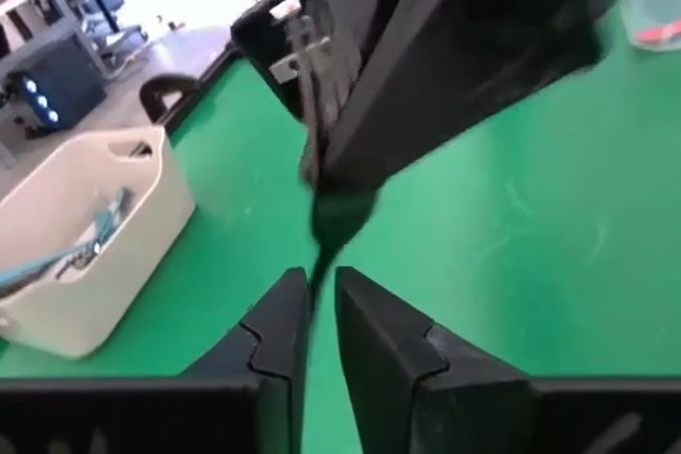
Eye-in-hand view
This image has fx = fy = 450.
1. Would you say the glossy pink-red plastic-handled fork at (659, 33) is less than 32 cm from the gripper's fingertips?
No
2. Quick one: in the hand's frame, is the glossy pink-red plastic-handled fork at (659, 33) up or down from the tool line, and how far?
6.8 cm up
